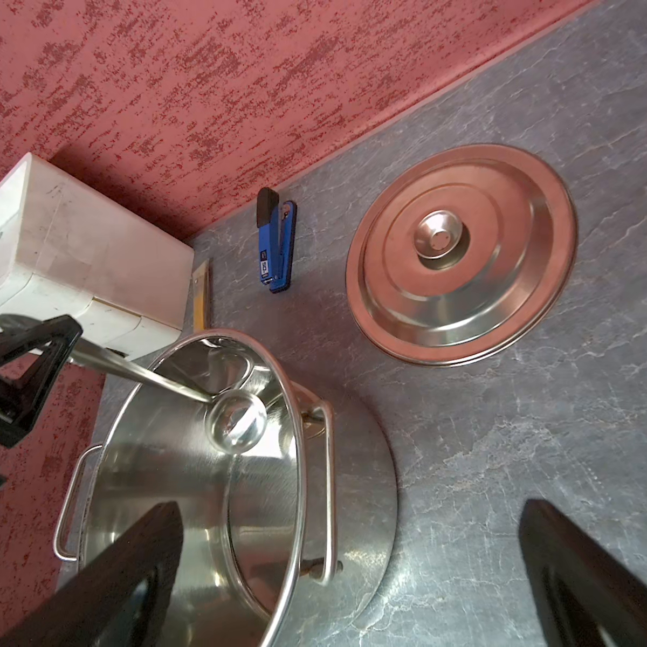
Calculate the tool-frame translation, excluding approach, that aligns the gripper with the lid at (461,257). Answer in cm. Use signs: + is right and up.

[12.2, -3.4]

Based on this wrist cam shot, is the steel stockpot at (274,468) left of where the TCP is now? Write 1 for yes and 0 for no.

1

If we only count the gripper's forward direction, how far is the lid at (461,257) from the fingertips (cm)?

31.6

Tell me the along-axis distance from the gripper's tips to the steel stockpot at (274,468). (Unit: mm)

261

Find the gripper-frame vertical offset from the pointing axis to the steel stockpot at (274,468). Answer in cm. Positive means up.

-27.0

